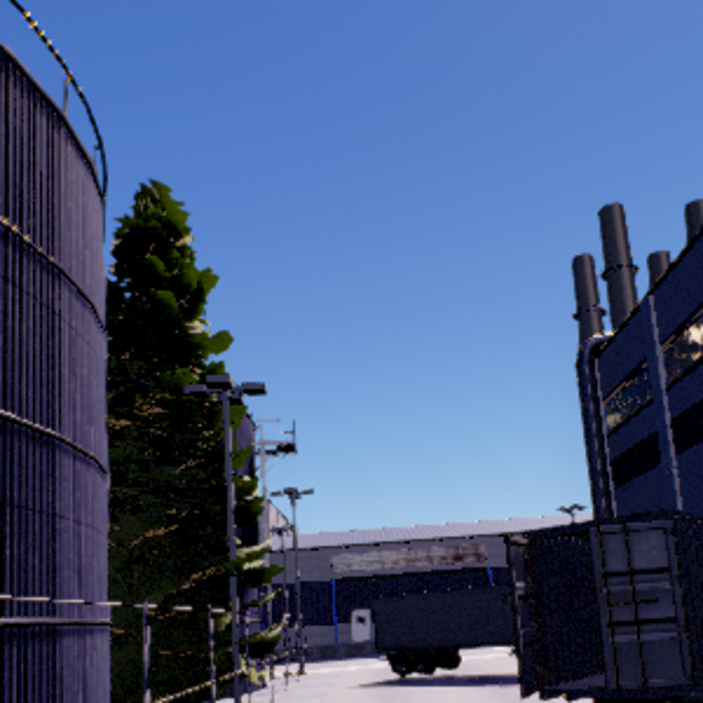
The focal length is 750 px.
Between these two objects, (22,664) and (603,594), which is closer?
(603,594)

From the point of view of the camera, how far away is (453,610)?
29116 millimetres

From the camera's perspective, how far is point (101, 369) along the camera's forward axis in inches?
646

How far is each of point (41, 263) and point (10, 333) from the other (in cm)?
176

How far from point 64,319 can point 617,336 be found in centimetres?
2811

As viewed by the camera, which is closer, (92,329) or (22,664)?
(22,664)

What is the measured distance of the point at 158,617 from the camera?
792 inches

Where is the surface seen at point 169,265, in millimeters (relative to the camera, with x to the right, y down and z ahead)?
(-6040, -2557, 27113)

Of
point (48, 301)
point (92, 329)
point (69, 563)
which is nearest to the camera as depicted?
point (69, 563)

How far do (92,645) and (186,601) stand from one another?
33.2ft

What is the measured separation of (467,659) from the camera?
132ft

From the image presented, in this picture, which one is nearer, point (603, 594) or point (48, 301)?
point (603, 594)

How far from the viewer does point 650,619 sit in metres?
8.83

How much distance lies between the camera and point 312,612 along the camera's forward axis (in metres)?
56.7

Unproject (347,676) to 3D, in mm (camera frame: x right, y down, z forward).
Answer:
(-202, 16498, 35650)

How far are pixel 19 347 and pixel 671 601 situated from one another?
10.5 metres

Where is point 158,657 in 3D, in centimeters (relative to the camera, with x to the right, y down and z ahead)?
(-522, 835, 1958)

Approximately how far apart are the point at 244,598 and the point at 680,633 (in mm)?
24568

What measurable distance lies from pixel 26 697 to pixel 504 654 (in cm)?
3608

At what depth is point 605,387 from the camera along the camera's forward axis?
37644 millimetres

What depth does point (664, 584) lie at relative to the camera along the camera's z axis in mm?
8954

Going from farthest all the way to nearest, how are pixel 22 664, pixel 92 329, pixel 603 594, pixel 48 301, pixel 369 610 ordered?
1. pixel 369 610
2. pixel 92 329
3. pixel 48 301
4. pixel 22 664
5. pixel 603 594

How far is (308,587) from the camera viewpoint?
57.5 metres
